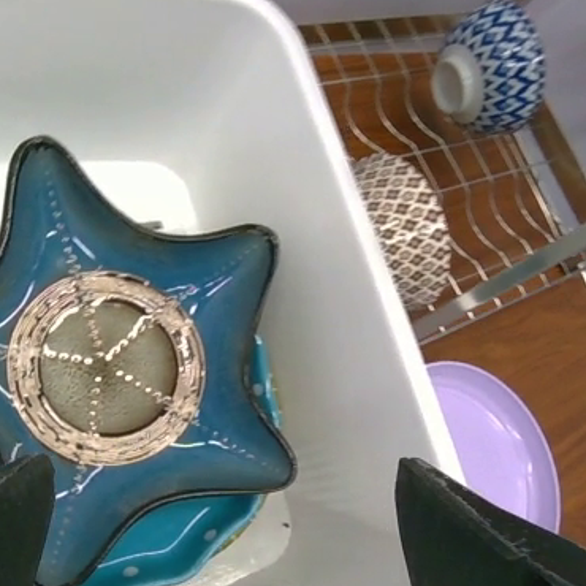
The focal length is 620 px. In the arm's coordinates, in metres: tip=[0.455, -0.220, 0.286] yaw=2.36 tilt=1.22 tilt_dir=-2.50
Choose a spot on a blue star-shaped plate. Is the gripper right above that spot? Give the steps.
Blue star-shaped plate: at (94, 350)
Where the gripper would land: (91, 531)
Gap right in the picture ≈ -0.007 m
Gap up in the picture ≈ 0.093 m
Picture right, in the arm's axes = (cos(yaw), sin(yaw)) = (cos(2.36), sin(2.36)) = (-0.710, 0.704)
Picture up, in the arm's axes = (-sin(yaw), cos(yaw)) = (-0.704, -0.710)
Move = gap right × picture right + gap up × picture up = -0.007 × (-0.710, 0.704) + 0.093 × (-0.704, -0.710) = (-0.061, -0.071) m
Goal = tip + move = (0.455, -0.220) + (-0.061, -0.071) = (0.394, -0.291) m
Distance to move = √((-0.061)² + (-0.071)²) = 0.094 m
Lined up (within 0.02 m)? 0.094 ≥ 0.02, so no
